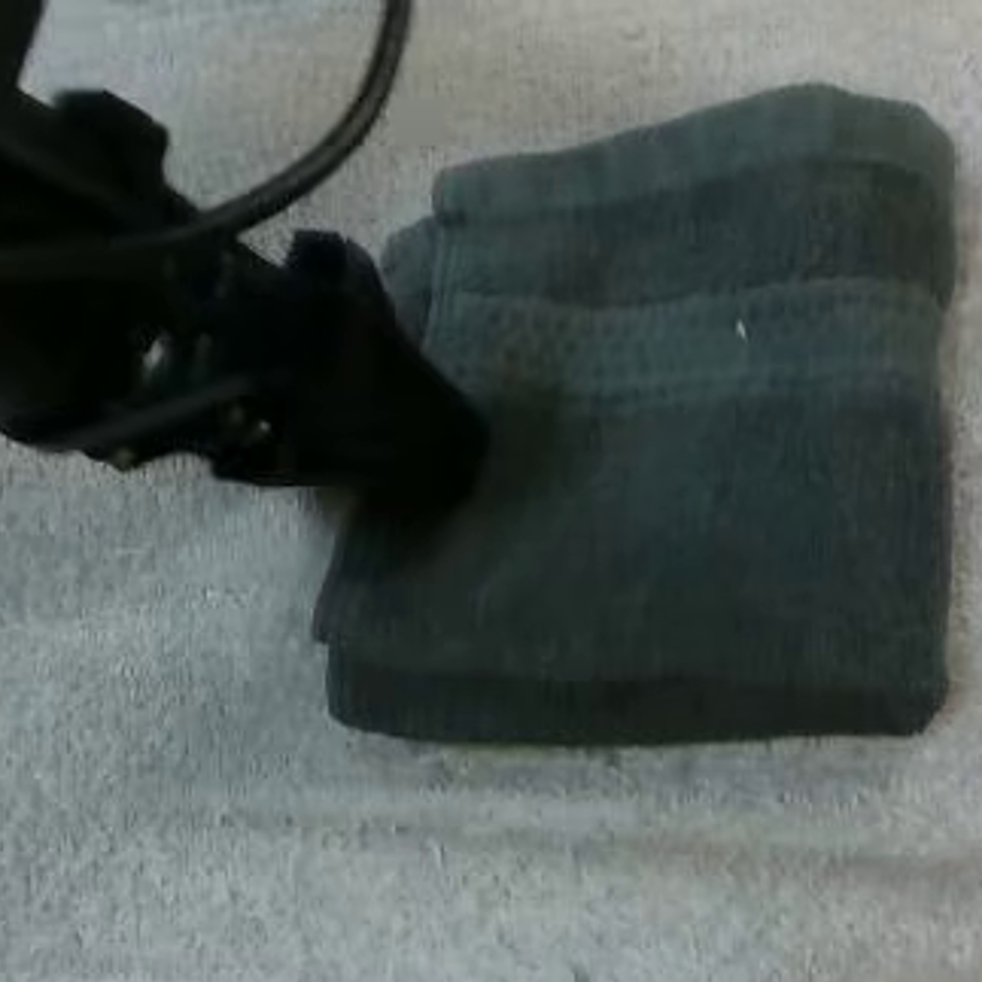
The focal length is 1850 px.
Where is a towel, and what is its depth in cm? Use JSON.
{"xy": [685, 311], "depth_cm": 46.4}
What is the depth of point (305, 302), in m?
0.379
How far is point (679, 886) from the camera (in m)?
0.430
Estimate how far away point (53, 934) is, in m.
0.479
